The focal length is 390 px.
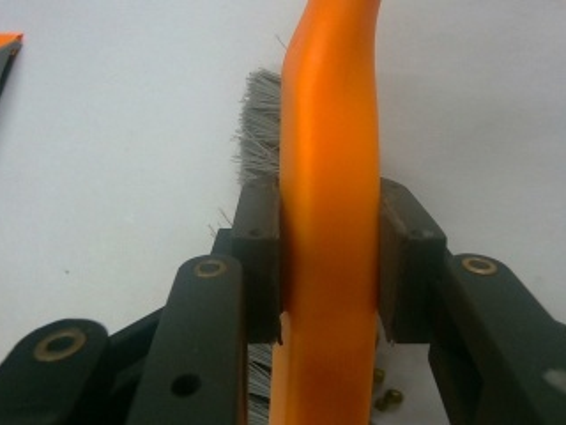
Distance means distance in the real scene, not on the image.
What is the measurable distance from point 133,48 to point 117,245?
0.10 m

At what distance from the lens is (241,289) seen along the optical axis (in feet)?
0.22

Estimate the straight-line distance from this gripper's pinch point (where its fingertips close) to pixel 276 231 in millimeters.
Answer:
38

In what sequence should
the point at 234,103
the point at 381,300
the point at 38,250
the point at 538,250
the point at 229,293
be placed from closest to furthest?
the point at 229,293 < the point at 381,300 < the point at 538,250 < the point at 234,103 < the point at 38,250

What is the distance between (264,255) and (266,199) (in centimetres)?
2.0

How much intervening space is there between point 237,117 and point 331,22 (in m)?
0.09

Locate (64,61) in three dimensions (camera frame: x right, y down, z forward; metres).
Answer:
(-0.125, -0.087, 0.222)

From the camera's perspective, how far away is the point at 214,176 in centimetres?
16.3

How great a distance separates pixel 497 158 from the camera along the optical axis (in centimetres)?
12.0

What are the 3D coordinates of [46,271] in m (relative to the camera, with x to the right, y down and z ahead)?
(-0.118, 0.030, 0.195)

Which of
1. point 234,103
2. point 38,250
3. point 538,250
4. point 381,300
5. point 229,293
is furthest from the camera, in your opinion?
point 38,250

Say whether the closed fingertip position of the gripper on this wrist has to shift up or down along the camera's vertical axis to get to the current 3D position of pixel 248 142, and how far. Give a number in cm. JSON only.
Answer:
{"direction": "up", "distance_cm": 3.4}

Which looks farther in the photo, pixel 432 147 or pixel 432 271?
pixel 432 147

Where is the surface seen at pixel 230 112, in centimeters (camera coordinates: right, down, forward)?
(-2.2, -4.3, 16.7)

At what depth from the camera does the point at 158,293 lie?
0.16 m

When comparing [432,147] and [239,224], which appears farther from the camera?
[432,147]

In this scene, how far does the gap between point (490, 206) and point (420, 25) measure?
71 millimetres

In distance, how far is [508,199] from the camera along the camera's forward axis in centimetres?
11.7

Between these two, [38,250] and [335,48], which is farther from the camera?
[38,250]

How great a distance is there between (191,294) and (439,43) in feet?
0.41

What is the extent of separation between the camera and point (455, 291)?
0.07m

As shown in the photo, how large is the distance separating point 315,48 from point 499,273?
0.183ft

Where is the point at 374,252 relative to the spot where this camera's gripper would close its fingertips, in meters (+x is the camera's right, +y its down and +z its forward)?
(0.009, 0.002, -0.026)

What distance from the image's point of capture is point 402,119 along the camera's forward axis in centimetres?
13.5

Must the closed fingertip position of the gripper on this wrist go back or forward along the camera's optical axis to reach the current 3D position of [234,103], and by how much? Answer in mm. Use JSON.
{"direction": "forward", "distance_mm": 54}

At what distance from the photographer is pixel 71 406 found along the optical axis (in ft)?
0.16

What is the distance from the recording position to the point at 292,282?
0.09 meters
